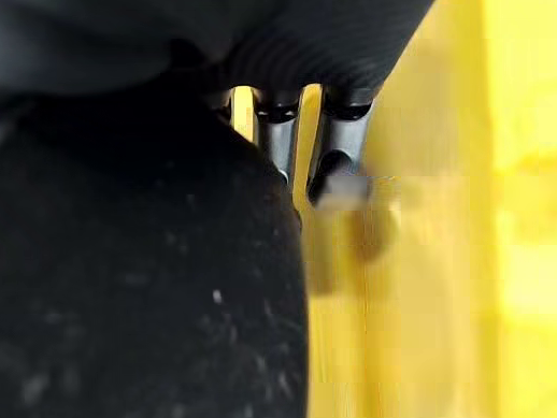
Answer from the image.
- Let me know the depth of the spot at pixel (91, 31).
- 1.7 inches
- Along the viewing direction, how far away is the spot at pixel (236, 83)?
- 2.9 inches
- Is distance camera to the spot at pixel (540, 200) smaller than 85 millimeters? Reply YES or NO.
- NO
